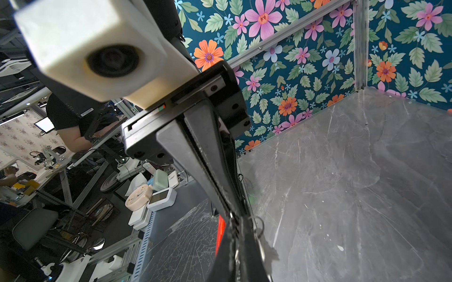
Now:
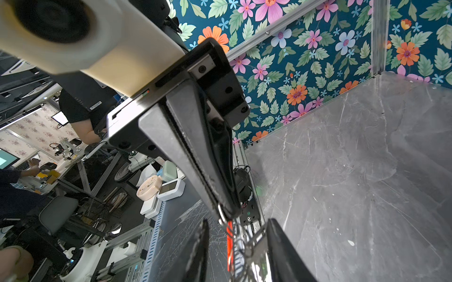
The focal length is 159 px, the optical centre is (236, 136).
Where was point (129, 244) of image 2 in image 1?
[115, 257]
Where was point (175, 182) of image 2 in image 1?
[166, 191]
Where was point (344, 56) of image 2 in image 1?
[330, 71]
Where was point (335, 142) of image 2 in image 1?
[324, 151]
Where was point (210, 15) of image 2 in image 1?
[206, 30]
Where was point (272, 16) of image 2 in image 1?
[264, 33]
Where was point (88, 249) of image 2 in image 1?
[68, 264]
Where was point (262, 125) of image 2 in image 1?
[254, 134]
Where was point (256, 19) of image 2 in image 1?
[250, 35]
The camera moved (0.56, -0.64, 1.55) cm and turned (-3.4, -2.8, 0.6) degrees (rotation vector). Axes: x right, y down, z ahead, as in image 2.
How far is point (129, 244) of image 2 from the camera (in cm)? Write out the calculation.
Same point in image 1: (115, 257)
Lens distortion: small, but non-square pixels can throw off triangulation
Estimated depth ≈ 68.9 cm
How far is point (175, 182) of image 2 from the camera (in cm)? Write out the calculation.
Same point in image 1: (166, 191)
Lens distortion: small
Without the rotation = (166, 191) rotated by (3.4, 2.8, -0.6) degrees = (177, 180)
Parallax in x = 177 - 175 = 2 px, too small to triangulate
Estimated depth ≈ 80.3 cm
